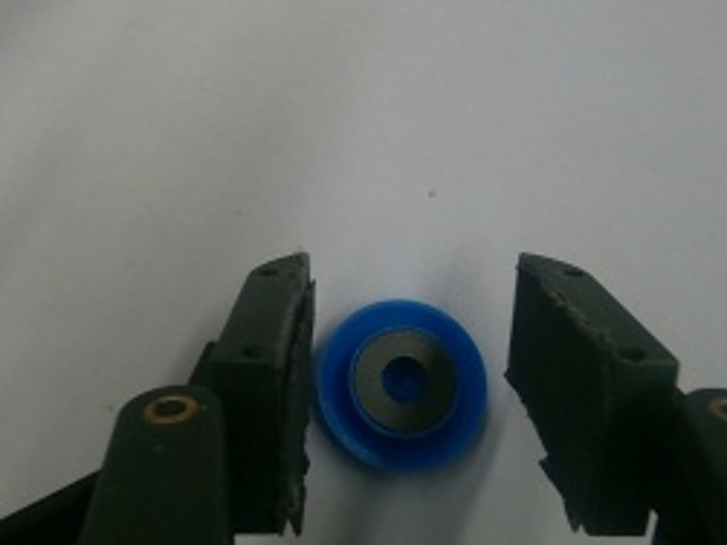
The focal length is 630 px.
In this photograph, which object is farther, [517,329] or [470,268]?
[470,268]

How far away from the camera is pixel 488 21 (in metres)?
0.15

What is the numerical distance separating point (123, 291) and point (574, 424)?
0.08m

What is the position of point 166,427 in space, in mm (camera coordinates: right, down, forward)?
(-20, 16, 64)

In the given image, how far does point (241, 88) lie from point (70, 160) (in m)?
0.04

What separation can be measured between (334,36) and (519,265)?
0.08m

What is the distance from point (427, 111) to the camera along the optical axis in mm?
139

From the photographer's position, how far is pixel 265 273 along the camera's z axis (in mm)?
93

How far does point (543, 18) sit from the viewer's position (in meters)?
0.15

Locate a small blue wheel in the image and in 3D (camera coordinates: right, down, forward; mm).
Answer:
[444, 436], at (14, 28, 107)

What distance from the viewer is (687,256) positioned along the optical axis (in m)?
0.13

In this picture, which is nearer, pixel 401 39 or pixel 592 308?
pixel 592 308

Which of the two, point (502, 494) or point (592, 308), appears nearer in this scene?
point (592, 308)

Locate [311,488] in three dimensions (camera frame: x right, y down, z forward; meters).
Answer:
(-0.009, 0.037, 0.109)

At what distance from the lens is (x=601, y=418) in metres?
0.07

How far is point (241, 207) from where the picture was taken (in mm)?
127

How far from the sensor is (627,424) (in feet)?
0.23
